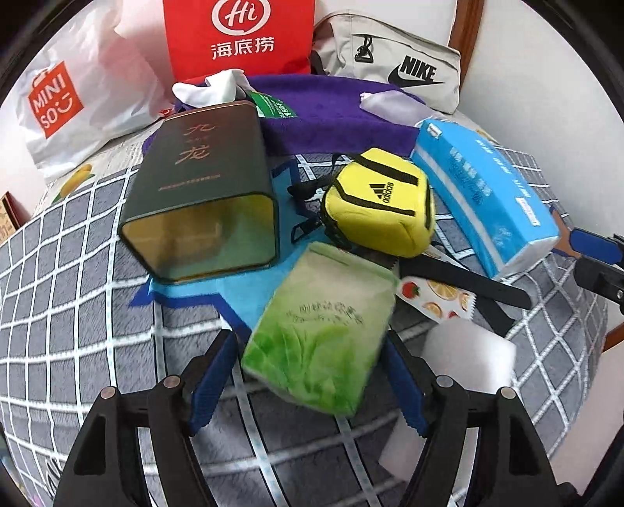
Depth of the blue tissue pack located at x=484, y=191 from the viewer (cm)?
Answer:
13.9
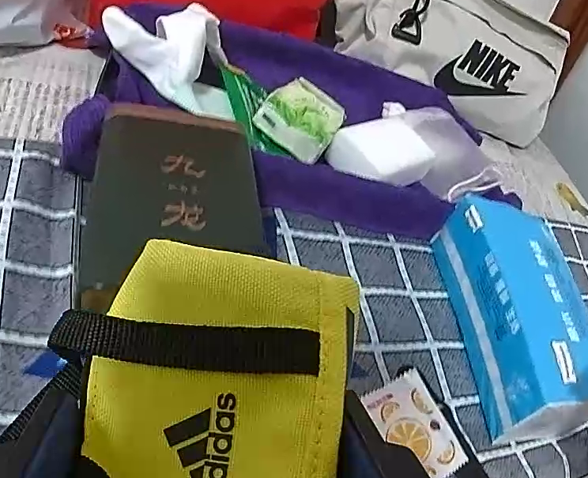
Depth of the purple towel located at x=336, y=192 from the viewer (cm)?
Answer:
31.3
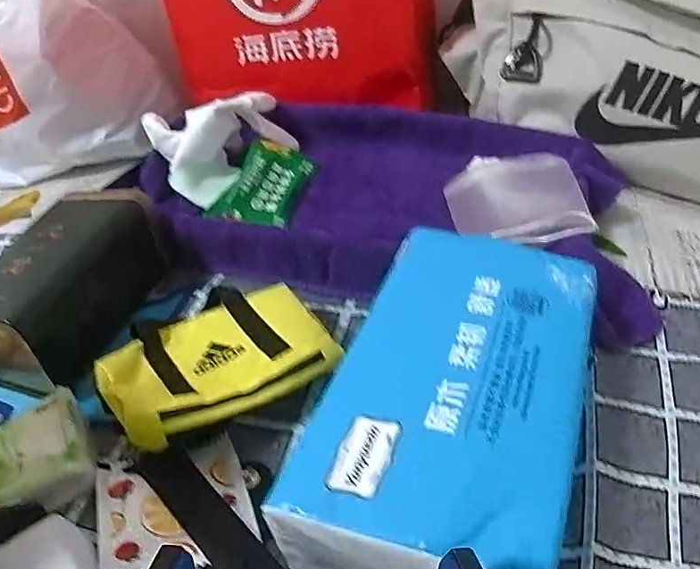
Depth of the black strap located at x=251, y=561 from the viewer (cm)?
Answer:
18.0
